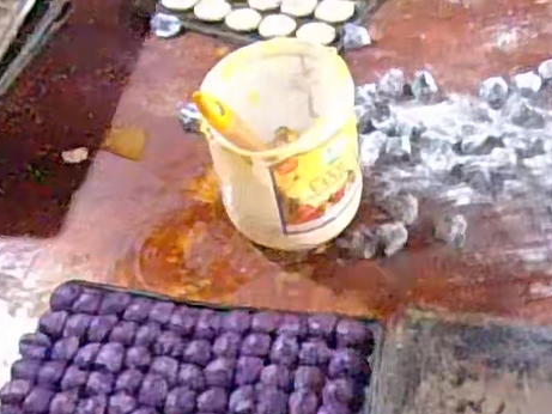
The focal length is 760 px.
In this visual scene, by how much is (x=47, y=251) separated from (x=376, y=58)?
472 mm

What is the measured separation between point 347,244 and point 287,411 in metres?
0.186

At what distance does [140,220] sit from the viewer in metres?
0.865

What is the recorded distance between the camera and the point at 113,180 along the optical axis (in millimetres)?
910

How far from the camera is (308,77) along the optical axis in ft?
2.559

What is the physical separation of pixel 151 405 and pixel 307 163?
253 millimetres

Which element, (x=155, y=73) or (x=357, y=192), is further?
(x=155, y=73)

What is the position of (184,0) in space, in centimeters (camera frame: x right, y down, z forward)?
(-13.2, -30.0, 109.7)

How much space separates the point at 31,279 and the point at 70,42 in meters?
0.336

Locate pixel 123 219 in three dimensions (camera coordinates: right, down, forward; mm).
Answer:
(-170, 13, 870)

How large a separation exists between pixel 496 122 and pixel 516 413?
374 mm

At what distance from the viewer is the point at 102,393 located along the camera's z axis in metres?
0.704

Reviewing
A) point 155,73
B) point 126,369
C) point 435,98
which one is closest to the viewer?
point 126,369

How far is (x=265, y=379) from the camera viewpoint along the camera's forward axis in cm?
68.9

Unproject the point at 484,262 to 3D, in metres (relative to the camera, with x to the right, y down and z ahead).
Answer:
(0.210, 0.056, 0.760)

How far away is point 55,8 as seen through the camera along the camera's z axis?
0.998m

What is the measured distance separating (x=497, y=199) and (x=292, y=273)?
23.9cm

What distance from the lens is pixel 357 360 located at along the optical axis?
0.688 m

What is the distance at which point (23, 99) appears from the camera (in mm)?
923

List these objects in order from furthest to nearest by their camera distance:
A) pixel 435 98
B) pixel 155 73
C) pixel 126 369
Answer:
pixel 155 73, pixel 435 98, pixel 126 369

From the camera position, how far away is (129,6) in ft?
3.537

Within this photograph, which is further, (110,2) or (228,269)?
(110,2)

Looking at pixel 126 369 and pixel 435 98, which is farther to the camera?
pixel 435 98
